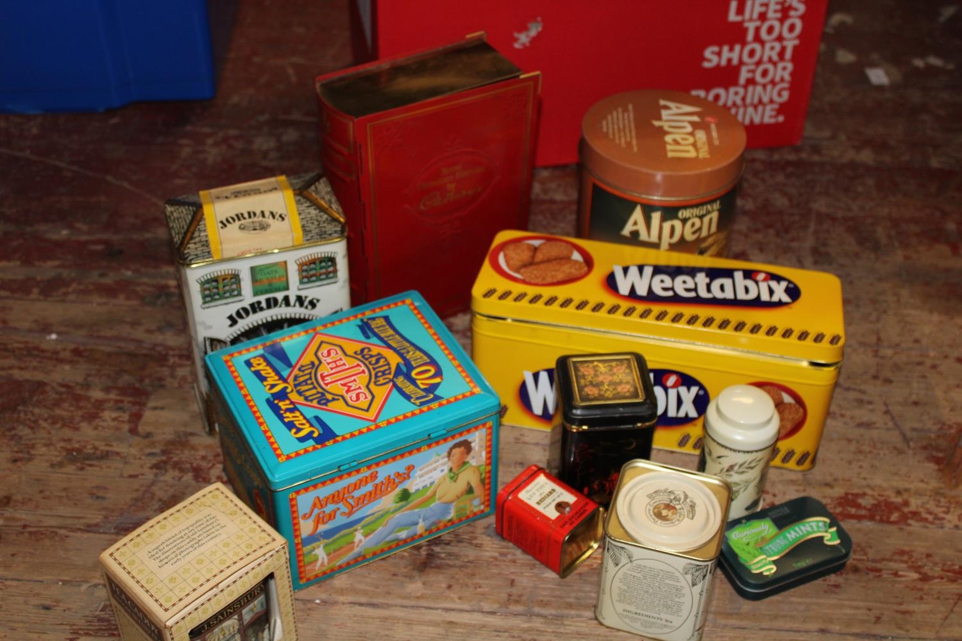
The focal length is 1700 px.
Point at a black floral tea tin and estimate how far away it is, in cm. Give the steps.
Pixel: (600, 419)
Edge pixels: (585, 494), (616, 354)
Apparent size = √((616 - 585)² + (494 - 354)²) = 143 px
Actual size ≈ 9.9 cm
Distance from the camera = focal length · actual size / apparent size = 1700 · 9.9 / 143 = 117.7 cm
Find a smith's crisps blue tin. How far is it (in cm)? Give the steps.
Pixel: (357, 432)
Edge pixels: (219, 424), (496, 441)
Apparent size = √((496 - 219)² + (441 - 424)²) = 278 px
Actual size ≈ 19.1 cm
Distance from the camera = focal length · actual size / apparent size = 1700 · 19.1 / 278 = 116.8 cm
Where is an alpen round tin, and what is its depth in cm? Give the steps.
Pixel: (659, 171)
Edge pixels: (582, 142), (734, 200)
Apparent size = √((734 - 582)² + (200 - 142)²) = 163 px
Actual size ≈ 12.7 cm
Distance from the camera = focal length · actual size / apparent size = 1700 · 12.7 / 163 = 132.5 cm
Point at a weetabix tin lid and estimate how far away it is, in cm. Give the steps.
Pixel: (662, 296)
Edge pixels: (480, 273), (841, 319)
Apparent size = √((841 - 480)² + (319 - 273)²) = 364 px
Actual size ≈ 26.5 cm
Distance from the camera = focal length · actual size / apparent size = 1700 · 26.5 / 364 = 123.8 cm
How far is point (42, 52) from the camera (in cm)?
155.4
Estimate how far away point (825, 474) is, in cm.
126.0
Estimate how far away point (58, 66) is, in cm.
157.2
